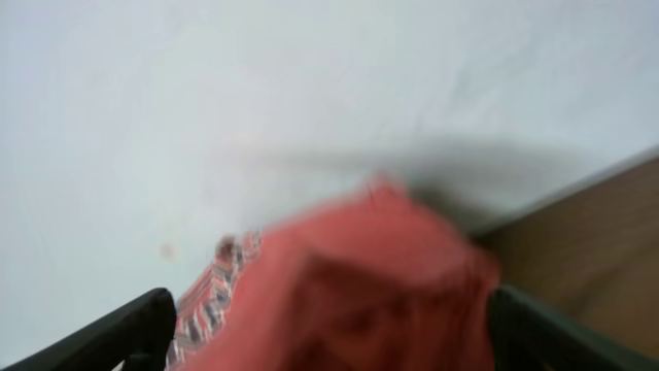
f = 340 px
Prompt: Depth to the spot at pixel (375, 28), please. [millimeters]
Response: 189 millimeters.

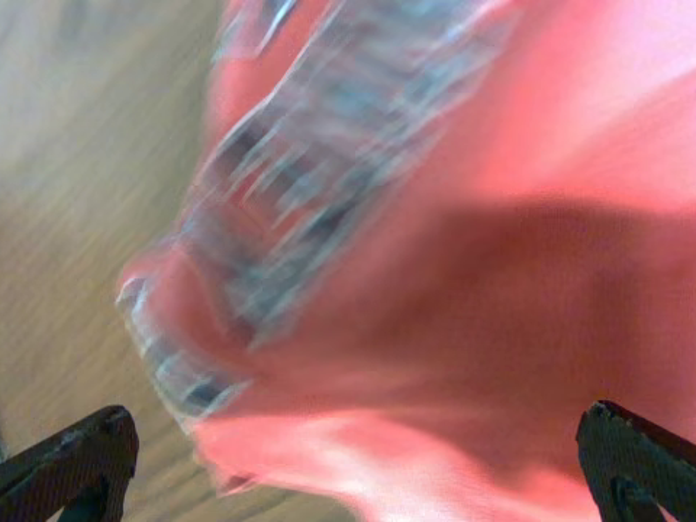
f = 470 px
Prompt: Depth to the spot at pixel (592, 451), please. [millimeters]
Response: 90 millimeters.

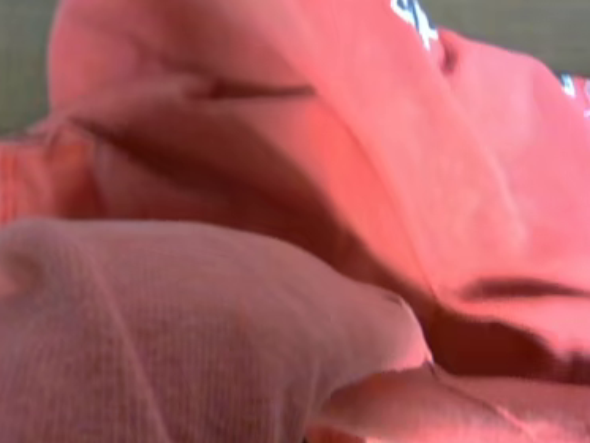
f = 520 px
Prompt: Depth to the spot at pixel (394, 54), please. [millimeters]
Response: 239 millimeters.

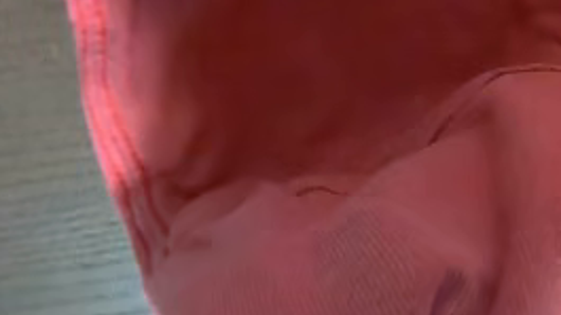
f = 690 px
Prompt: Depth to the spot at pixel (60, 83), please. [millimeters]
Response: 221 millimeters.

